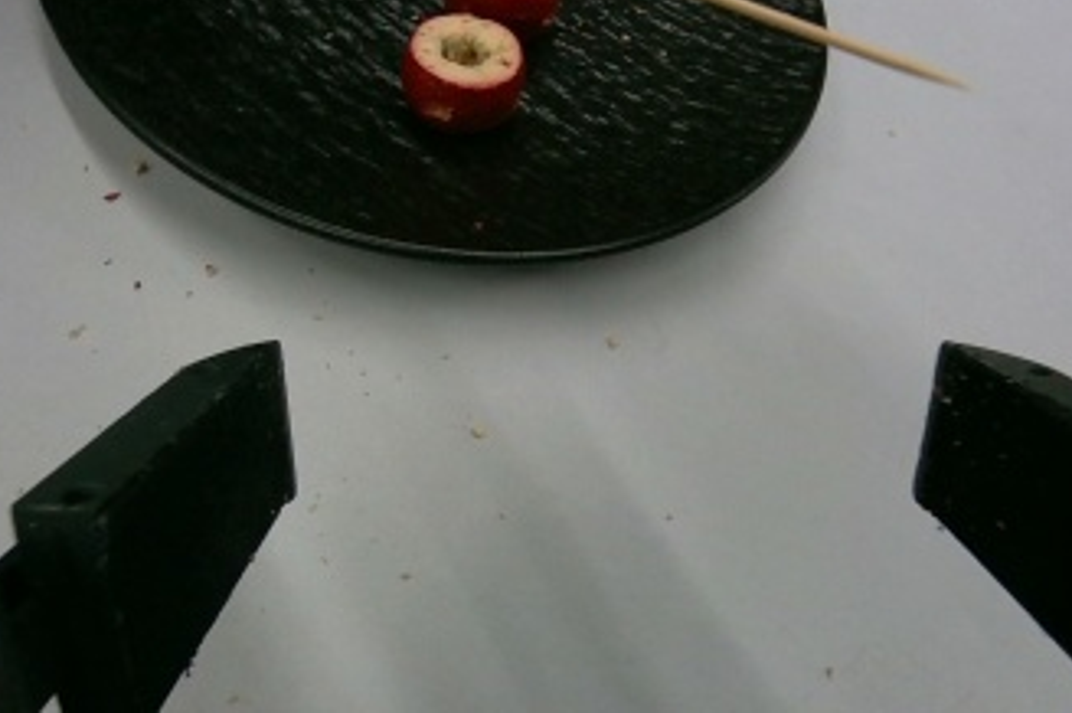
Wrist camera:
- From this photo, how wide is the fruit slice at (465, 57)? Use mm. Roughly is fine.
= 28
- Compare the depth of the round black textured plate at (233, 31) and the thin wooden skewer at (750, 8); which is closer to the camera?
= round black textured plate
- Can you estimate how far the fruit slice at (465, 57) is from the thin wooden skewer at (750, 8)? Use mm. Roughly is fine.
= 91
